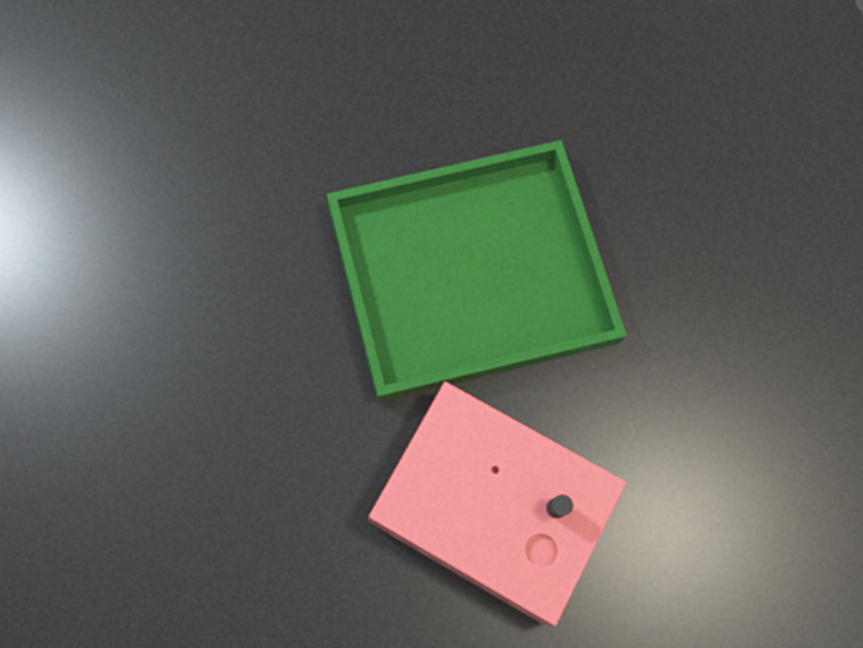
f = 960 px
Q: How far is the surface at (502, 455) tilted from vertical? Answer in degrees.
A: 90 deg.
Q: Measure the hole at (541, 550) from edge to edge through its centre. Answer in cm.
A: 2 centimeters.
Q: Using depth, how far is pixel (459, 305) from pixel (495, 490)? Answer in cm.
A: 13 centimeters.
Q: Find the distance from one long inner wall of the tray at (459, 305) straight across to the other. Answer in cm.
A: 13 centimeters.
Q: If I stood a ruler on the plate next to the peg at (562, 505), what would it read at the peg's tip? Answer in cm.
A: 2 centimeters.
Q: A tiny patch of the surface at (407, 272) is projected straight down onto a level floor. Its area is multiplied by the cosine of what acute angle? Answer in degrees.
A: 0 deg.
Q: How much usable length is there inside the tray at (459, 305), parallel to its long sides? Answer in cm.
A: 15 centimeters.
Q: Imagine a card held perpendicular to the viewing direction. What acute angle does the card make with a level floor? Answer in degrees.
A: 17 deg.
